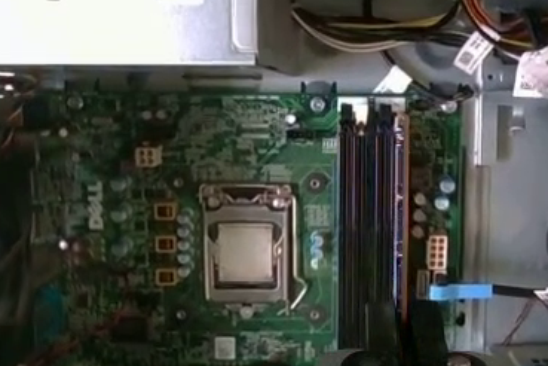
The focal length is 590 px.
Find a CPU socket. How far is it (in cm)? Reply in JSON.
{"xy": [247, 217], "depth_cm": 32.2}
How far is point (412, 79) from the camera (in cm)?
32.2
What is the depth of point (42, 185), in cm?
32.2
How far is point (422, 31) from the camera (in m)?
0.319
